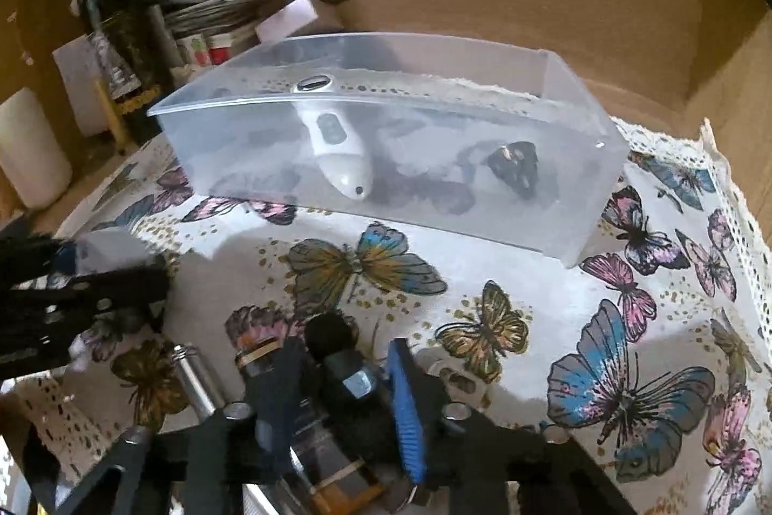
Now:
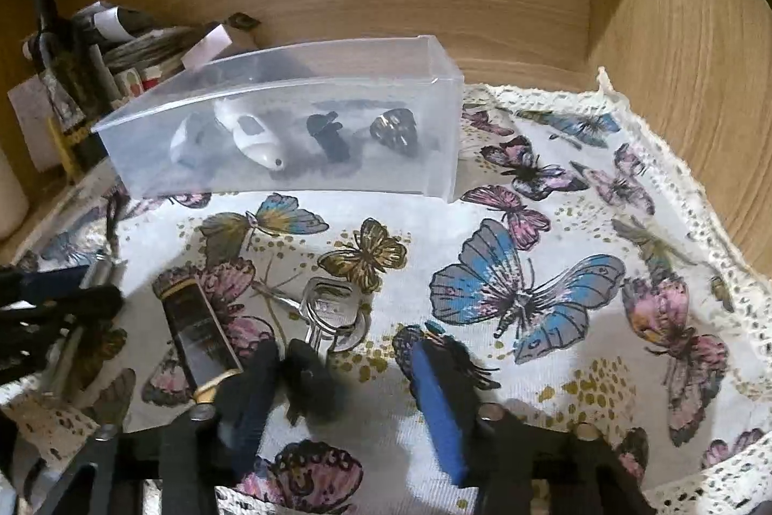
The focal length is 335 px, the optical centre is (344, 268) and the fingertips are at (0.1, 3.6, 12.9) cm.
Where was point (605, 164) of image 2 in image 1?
[700, 232]
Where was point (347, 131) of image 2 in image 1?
[459, 154]
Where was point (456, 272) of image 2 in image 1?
[573, 365]
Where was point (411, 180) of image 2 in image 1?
[530, 232]
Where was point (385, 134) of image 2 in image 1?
[506, 170]
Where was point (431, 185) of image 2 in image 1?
[554, 245]
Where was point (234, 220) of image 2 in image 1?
[330, 255]
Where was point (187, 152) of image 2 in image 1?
[261, 151]
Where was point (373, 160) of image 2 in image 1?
[487, 196]
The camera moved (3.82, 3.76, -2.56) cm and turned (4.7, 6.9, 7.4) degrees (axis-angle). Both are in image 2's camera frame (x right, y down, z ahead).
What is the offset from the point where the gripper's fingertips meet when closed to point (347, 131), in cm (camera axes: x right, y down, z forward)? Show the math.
In image 1: (459, 154)
Lens distortion: too large to triangulate
Estimated depth ≈ 17.0 cm
Right of the camera ≈ 0.2 cm
Down from the camera ≈ -7.4 cm
Offset = (right, down, depth) - fingertips = (0.2, -7.4, 17.0) - (0.1, 3.6, 12.9) = (0.1, -11.0, 4.1) cm
If I closed now, would that point be between the fingertips? no
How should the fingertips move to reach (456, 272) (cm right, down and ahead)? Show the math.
In image 1: (573, 365)
Lens distortion: too large to triangulate
Estimated depth ≈ 14.9 cm
Right of the camera ≈ 5.2 cm
Down from the camera ≈ 0.2 cm
Offset = (right, down, depth) - fingertips = (5.2, 0.2, 14.9) - (0.1, 3.6, 12.9) = (5.1, -3.4, 2.0) cm
If I closed now, would that point be between the fingertips? no
